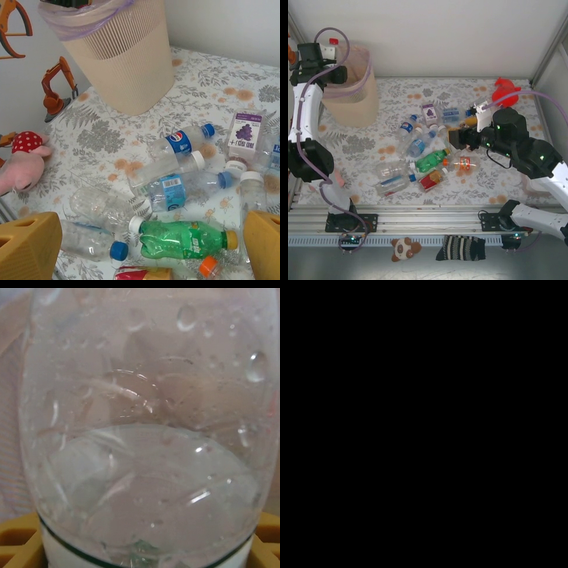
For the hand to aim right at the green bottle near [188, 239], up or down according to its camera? down
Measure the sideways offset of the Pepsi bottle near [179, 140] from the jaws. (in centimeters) right by 6.1
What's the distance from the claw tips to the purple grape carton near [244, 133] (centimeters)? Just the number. 43.3
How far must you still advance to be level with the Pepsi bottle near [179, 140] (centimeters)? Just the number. 37.1
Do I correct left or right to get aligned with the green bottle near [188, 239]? right
